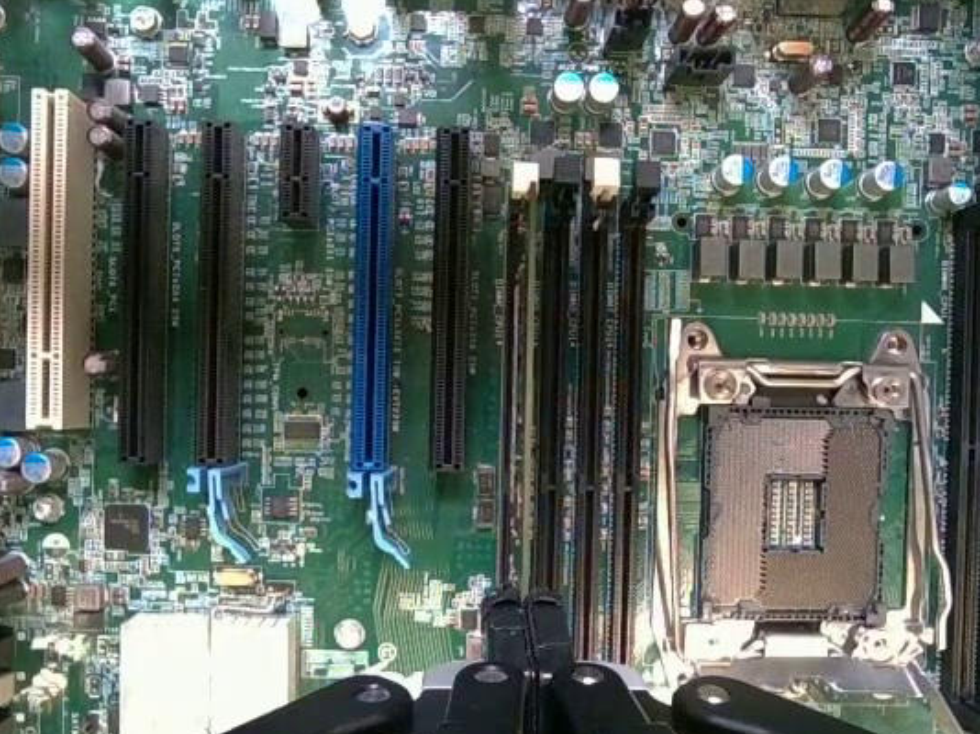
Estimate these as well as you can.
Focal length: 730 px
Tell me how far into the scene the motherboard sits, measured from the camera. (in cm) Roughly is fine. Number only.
20
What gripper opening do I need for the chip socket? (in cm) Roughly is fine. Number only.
5
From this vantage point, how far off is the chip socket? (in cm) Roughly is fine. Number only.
20
